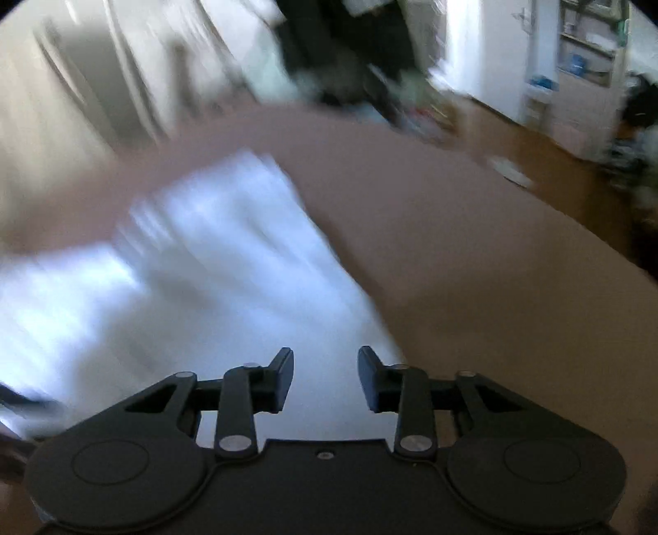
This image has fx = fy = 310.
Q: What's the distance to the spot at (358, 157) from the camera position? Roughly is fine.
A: 41 cm
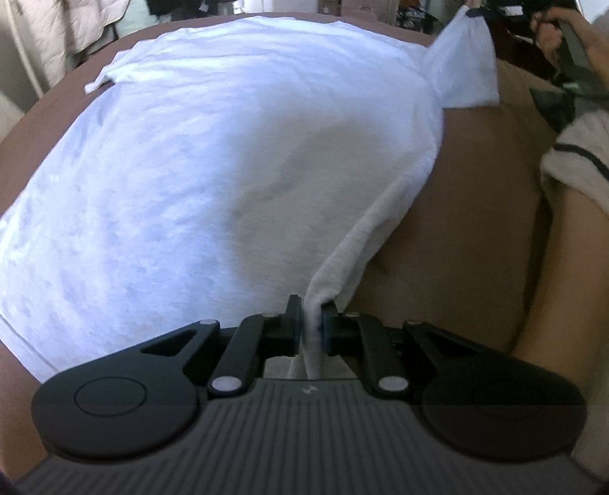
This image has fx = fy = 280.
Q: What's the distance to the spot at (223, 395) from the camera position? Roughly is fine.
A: 6 cm
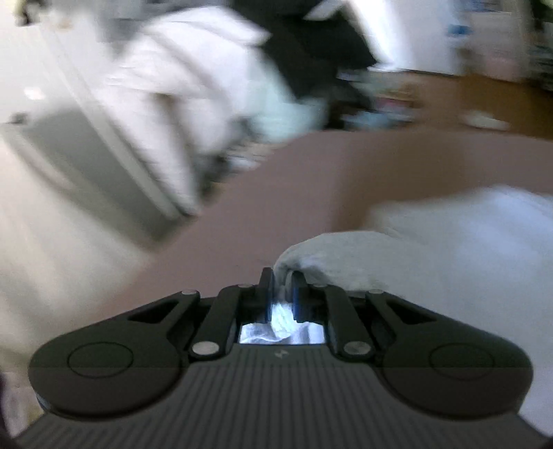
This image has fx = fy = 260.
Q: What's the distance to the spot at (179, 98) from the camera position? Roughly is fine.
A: 72 cm
